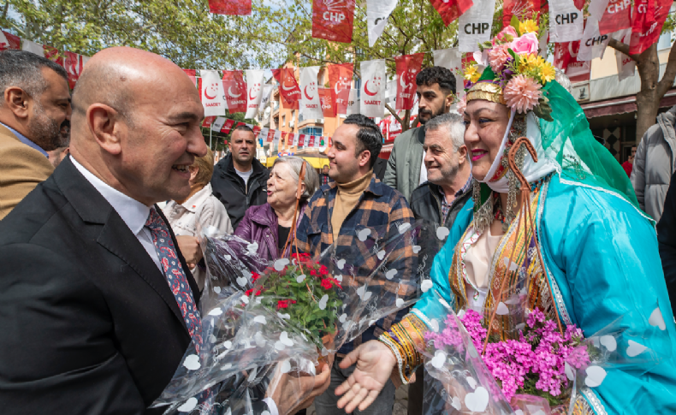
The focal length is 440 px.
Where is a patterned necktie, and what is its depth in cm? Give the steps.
Pixel: (174, 276)
Endpoints: (151, 208), (198, 352)
Apparent size = sqrt((198 - 151)**2 + (352 - 208)**2) = 151 px
Actual size ~ 25.9 cm
Depth = focal length * actual size / apparent size = 440 * 25.9 / 151 = 75.5 cm
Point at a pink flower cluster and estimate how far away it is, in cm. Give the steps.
Pixel: (523, 352)
Endpoints: (427, 334), (588, 363)
Apparent size = sqrt((588 - 427)**2 + (363 - 334)**2) = 164 px
Actual size ~ 24.1 cm
Depth = focal length * actual size / apparent size = 440 * 24.1 / 164 = 64.7 cm
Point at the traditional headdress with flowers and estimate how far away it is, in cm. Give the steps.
Pixel: (535, 121)
Endpoints: (494, 38), (632, 204)
Apparent size = sqrt((632 - 494)**2 + (204 - 38)**2) = 216 px
Actual size ~ 39.1 cm
Depth = focal length * actual size / apparent size = 440 * 39.1 / 216 = 79.6 cm
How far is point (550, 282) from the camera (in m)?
0.718
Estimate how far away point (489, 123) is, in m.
0.813
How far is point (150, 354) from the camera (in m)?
0.617
